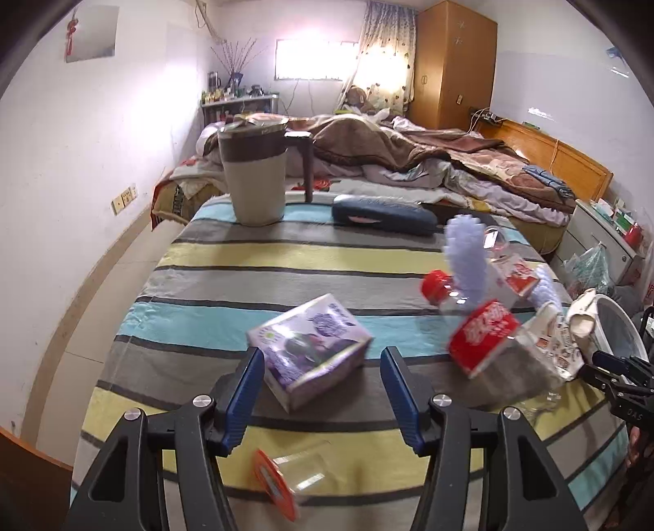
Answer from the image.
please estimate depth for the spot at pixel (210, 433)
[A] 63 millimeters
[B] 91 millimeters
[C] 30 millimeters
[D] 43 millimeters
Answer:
A
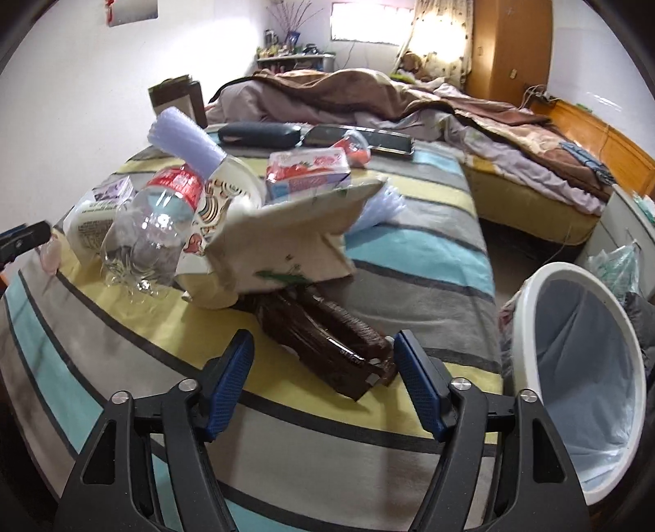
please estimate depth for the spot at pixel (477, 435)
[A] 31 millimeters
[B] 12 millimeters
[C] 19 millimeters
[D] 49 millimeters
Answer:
D
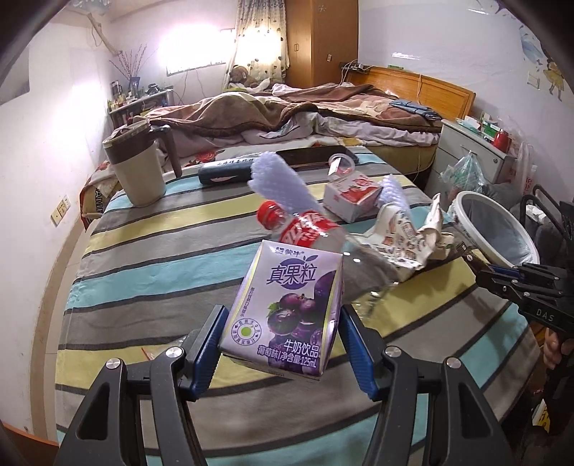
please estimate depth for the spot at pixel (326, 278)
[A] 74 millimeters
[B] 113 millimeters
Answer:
B
